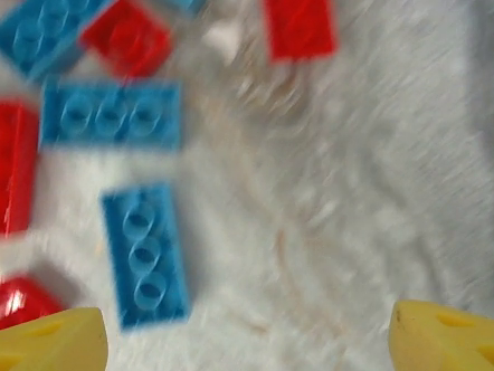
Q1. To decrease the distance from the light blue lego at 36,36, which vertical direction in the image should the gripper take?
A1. up

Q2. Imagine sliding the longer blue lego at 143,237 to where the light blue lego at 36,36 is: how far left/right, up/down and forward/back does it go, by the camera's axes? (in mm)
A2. left 54 millimetres, up 96 millimetres and forward 9 millimetres

